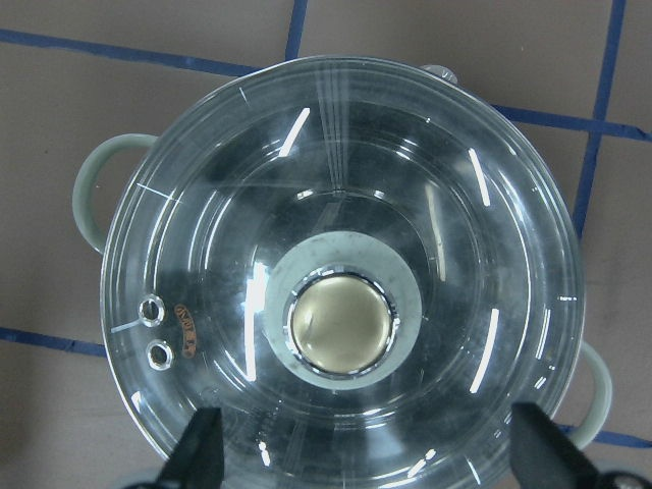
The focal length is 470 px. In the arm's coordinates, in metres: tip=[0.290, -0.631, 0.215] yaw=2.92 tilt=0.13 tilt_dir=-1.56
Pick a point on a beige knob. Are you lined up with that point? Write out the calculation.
Beige knob: pixel (341, 324)
Going straight down, the gripper lands at: (360, 392)
Gap right in the picture ~ -0.007 m
Gap up in the picture ~ 0.027 m
Picture right, in the arm's axes = (cos(yaw), sin(yaw)) = (cos(2.92), sin(2.92)) = (-0.976, 0.220)
Picture up, in the arm's axes = (-sin(yaw), cos(yaw)) = (-0.220, -0.976)
Move = gap right * picture right + gap up * picture up = -0.007 * (-0.976, 0.220) + 0.027 * (-0.220, -0.976) = (0.001, -0.028) m
New position = tip + move = (0.290, -0.631) + (0.001, -0.028) = (0.291, -0.659) m
Distance to move = sqrt(0.001**2 + (-0.028)**2) = 0.028 m
Lined up (within 0.02 m)? 0.028 >= 0.02, so no
